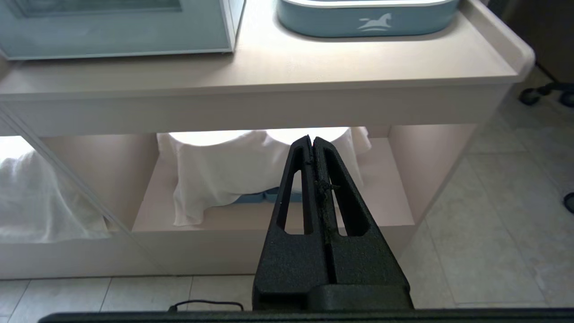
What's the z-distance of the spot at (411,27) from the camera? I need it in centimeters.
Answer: 50.6 cm
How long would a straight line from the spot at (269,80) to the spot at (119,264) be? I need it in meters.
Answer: 0.976 m
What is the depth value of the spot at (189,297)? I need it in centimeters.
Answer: 110.9 cm
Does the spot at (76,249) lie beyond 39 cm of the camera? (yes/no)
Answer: yes
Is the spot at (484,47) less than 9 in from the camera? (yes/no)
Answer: no
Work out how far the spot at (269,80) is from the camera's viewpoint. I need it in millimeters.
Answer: 446 mm
